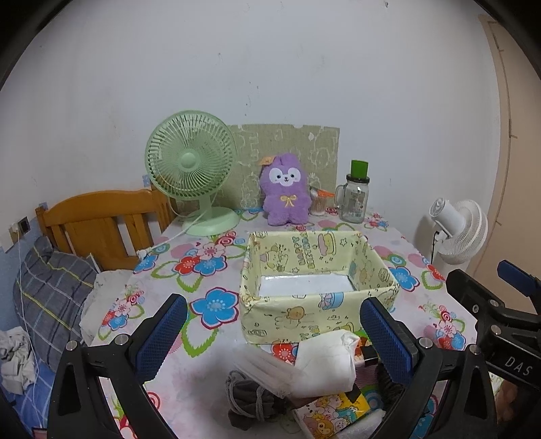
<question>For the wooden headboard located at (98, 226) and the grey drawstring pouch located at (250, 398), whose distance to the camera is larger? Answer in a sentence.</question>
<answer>Of the wooden headboard located at (98, 226) and the grey drawstring pouch located at (250, 398), the more remote from the camera is the wooden headboard.</answer>
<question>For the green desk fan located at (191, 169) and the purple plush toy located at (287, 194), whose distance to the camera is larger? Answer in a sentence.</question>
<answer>Of the green desk fan located at (191, 169) and the purple plush toy located at (287, 194), the more remote from the camera is the purple plush toy.</answer>
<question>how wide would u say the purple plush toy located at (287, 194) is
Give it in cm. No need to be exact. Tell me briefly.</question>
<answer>The purple plush toy located at (287, 194) measures 13 cm across.</answer>
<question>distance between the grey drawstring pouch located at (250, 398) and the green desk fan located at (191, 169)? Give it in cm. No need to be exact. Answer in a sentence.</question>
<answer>From the grey drawstring pouch located at (250, 398) to the green desk fan located at (191, 169) it is 43 cm.</answer>
